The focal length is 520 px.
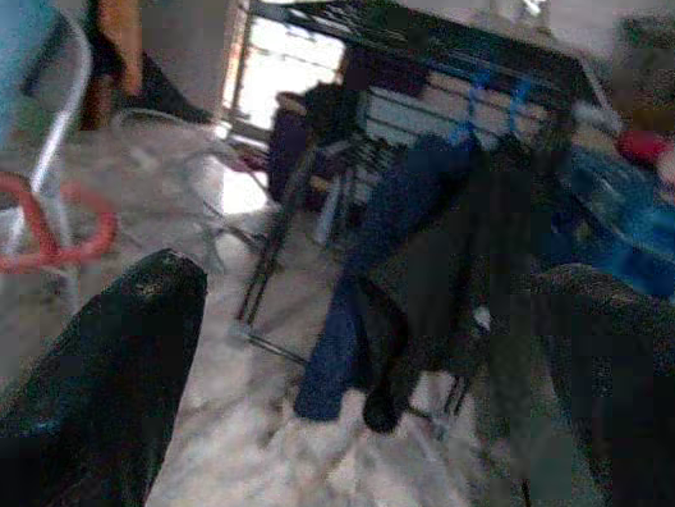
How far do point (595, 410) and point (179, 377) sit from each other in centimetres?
7.0

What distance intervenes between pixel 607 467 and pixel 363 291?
55.1 centimetres

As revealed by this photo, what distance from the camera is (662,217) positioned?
0.926m

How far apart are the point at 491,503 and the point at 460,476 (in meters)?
0.080

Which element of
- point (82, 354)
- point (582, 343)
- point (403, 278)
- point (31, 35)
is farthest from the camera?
point (31, 35)

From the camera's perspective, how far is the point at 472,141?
2.309 feet

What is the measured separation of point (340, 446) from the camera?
43.01 inches

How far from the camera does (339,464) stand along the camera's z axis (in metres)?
1.048

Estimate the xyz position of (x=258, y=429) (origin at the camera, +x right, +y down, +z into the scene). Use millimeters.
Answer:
(-164, 369, 1068)

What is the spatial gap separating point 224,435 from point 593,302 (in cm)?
104.7

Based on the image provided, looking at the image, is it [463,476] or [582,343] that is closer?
[582,343]

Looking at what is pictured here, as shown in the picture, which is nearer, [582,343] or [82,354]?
[82,354]

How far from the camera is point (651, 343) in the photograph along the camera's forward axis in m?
0.071

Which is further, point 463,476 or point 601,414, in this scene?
point 463,476

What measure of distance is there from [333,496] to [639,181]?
2.904 feet

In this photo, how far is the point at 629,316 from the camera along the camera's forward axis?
76 millimetres

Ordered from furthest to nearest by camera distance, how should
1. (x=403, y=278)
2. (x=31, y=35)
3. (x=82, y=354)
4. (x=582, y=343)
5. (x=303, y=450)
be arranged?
(x=303, y=450) > (x=31, y=35) > (x=403, y=278) > (x=582, y=343) > (x=82, y=354)

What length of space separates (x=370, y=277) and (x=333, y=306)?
0.098 meters

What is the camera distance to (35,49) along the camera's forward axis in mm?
882

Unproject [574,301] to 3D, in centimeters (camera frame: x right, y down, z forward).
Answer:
(4.2, 0.8, 9.1)

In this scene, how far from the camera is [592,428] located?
0.275 feet

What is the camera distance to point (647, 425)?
0.071m

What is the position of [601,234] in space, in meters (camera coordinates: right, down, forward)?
(0.519, -0.036, 1.023)
